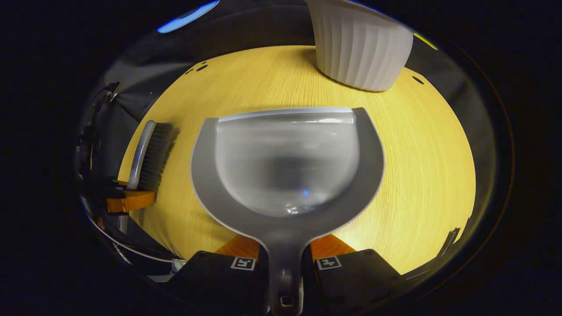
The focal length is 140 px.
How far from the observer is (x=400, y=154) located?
15.1 centimetres

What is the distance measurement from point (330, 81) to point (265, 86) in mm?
126

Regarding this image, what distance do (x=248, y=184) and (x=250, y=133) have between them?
7.1 cm

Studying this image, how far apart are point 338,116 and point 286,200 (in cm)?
12.8

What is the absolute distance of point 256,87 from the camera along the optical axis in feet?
0.756

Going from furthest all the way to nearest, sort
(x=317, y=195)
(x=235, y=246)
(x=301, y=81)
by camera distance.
(x=301, y=81)
(x=317, y=195)
(x=235, y=246)

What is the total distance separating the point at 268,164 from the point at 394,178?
0.547 feet

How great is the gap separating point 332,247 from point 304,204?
65 mm

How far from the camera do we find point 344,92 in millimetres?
206

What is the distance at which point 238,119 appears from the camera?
16.5 cm

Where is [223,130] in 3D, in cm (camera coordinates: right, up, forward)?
(-7.8, 4.7, 17.3)

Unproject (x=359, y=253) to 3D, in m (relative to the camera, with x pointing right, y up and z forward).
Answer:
(0.050, -0.068, 0.061)

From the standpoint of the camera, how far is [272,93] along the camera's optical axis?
21.9 centimetres

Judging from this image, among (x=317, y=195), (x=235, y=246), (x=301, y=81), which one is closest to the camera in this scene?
(x=235, y=246)

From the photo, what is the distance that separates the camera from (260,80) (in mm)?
240

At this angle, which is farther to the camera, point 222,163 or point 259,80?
point 259,80

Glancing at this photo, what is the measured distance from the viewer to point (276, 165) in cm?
15.8

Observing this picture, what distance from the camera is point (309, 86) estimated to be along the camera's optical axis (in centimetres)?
21.8

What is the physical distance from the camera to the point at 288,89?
0.219 meters

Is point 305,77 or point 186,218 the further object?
point 305,77

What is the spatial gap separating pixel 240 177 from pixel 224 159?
0.034 m

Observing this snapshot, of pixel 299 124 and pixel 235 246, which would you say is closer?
pixel 235 246

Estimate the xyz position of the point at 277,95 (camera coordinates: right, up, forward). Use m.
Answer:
(-0.007, 0.126, 0.215)
